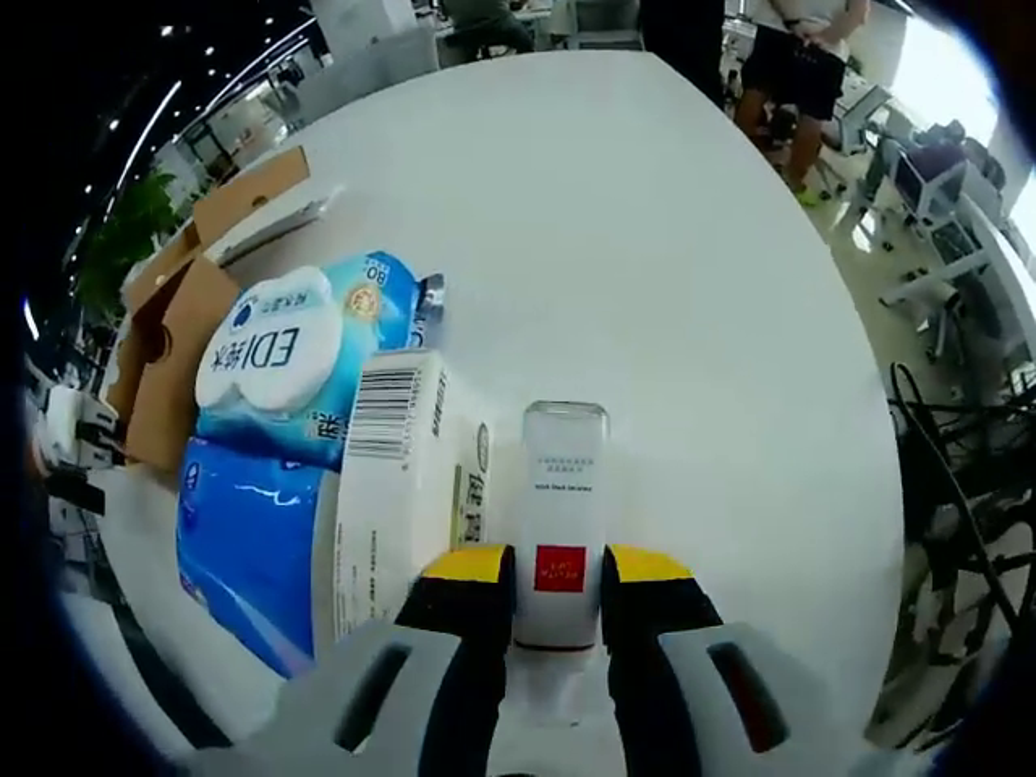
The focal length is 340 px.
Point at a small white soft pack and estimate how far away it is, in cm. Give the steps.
Position in the image: (562, 470)
Edges: (521, 523), (604, 528)
Size in the image = sqrt((604 - 521)^2 + (528 - 523)^2) = 83 px
True size: about 2.6 cm
Depth = focal length * true size / size in the image = 340 * 2.6 / 83 = 10.7 cm
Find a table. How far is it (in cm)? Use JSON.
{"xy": [648, 243], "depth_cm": 17.6}
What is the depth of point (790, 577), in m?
0.104
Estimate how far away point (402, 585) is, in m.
0.082
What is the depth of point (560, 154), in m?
0.223
